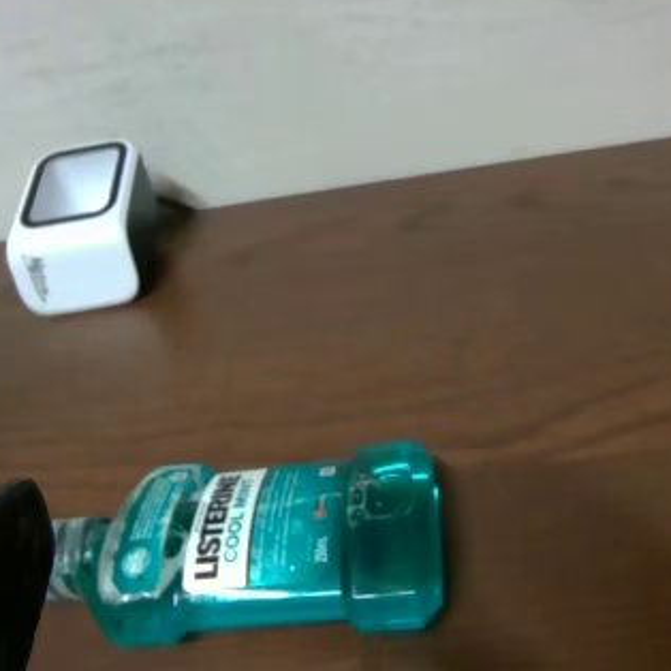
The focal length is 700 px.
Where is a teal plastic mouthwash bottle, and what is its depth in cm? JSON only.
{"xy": [289, 543], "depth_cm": 25.1}
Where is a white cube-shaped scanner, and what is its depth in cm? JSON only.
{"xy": [84, 229], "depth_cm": 47.0}
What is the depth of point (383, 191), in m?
0.585
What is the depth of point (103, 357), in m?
0.444
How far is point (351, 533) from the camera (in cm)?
25.0
